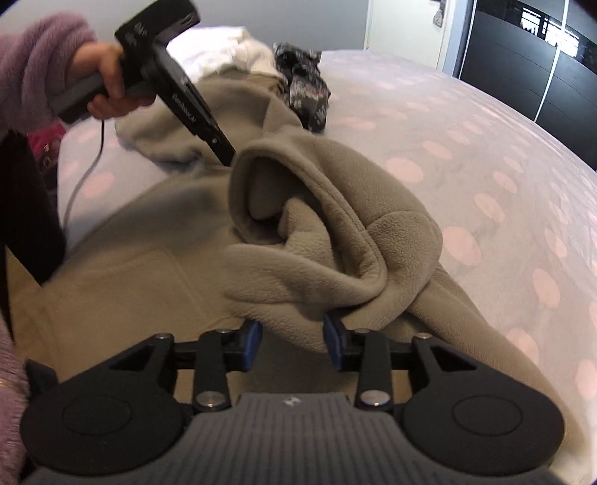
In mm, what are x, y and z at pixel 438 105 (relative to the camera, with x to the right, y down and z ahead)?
(502, -514, 795)

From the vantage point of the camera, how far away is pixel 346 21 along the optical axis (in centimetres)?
173.6

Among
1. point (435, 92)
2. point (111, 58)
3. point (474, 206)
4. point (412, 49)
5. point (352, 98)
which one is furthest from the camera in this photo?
point (412, 49)

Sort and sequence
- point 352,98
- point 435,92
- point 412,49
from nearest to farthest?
point 352,98, point 435,92, point 412,49

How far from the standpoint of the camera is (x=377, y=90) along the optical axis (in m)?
0.818

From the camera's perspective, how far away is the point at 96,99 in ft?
0.655

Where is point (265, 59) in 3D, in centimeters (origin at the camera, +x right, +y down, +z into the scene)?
(-6.6, -41.4, 49.8)

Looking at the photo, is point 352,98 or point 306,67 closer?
point 306,67

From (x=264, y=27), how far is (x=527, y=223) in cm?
192.6

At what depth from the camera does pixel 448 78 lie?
3.708 feet

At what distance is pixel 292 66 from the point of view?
506mm

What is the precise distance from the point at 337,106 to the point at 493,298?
61.3 cm

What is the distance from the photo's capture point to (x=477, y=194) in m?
0.476

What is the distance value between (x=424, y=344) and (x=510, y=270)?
41.4cm

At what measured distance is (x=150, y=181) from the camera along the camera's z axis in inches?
17.28

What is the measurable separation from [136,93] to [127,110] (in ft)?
0.070

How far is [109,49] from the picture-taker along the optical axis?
0.570 ft

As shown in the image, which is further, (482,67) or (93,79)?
(482,67)

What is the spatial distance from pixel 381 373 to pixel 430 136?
2.345 feet

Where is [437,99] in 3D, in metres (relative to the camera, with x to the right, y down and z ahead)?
(0.529, -0.569, 0.837)

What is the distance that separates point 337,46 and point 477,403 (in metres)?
2.582

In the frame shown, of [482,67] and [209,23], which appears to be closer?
[209,23]

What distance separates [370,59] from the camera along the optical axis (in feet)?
3.889
